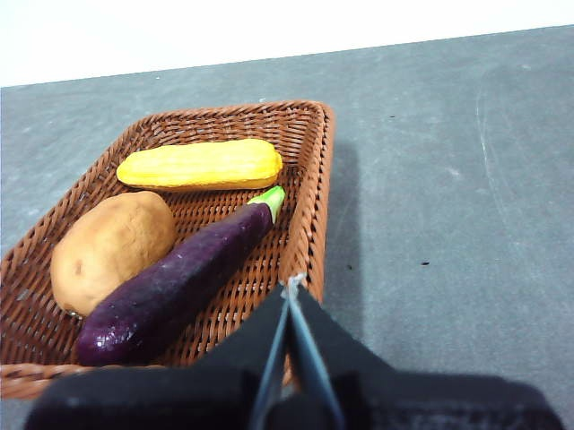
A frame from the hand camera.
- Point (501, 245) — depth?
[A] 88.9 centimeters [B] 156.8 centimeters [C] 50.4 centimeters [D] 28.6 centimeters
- D
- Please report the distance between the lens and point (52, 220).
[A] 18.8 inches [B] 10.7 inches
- B
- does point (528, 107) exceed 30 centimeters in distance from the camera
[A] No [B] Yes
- B
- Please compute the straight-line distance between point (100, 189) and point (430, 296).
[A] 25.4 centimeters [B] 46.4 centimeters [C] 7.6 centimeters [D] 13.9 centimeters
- A
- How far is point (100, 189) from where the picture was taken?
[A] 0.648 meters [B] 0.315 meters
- B
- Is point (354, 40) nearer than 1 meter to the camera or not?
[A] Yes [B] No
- A
